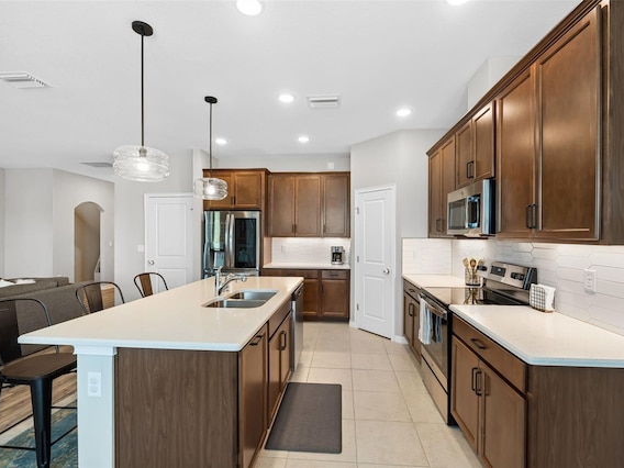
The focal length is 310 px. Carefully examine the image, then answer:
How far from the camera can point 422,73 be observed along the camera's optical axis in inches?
103

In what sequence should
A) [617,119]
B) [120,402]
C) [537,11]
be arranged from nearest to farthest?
1. [617,119]
2. [120,402]
3. [537,11]

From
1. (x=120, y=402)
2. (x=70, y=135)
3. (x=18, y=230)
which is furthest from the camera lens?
(x=18, y=230)

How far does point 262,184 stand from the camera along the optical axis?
5.01 m

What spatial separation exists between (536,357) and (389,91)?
2559 mm

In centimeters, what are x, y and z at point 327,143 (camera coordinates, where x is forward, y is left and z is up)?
(468, -25, 138)

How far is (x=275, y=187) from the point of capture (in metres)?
5.21

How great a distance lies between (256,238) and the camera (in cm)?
488

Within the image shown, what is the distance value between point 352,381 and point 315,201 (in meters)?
2.97

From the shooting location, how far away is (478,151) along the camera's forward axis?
239 centimetres

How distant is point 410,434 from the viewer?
7.14 feet

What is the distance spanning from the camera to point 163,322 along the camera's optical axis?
1.79m

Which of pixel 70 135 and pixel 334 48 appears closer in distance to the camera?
pixel 334 48

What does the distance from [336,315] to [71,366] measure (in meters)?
3.54

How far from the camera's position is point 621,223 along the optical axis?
4.01ft

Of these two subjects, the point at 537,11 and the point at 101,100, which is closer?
the point at 537,11

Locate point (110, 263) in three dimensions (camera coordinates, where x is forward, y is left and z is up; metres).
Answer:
(7.89, 5.12, -0.74)

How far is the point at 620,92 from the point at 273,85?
2424mm

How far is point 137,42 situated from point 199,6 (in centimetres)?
67

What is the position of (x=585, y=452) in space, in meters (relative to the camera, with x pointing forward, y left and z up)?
(1.26, -1.14, -0.91)

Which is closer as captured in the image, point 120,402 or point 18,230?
point 120,402

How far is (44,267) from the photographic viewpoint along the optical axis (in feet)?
20.7

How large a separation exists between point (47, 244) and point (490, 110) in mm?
7916
